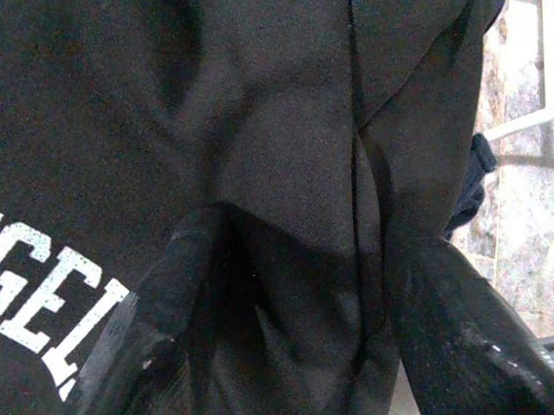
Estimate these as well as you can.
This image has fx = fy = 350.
<question>Estimate, in the real 3D scene, the distance from the point at column 183, row 230 to the point at column 289, row 67. Give it in centimeters. Digits only.</question>
<answer>5</answer>
<question>Say the depth of the point at column 501, row 261. Give it in centimeters. Digits only.</question>
<answer>75</answer>
<question>Give the 3D distance separating the point at column 501, row 261 and the point at column 37, row 379. Give it in centimeters. Digits only.</question>
<answer>86</answer>
<question>How far off is the point at column 215, row 168 from whoever took this picture? Give it in centimeters. Digits only.</question>
<answer>10</answer>
<question>Depth reading at the point at column 183, row 230? Give it in centimeters. Digits only.</question>
<answer>8</answer>
<question>I want to know how far the point at column 215, row 168 is from the point at column 171, row 60. Give it in centimeters. Digits only.</question>
<answer>3</answer>
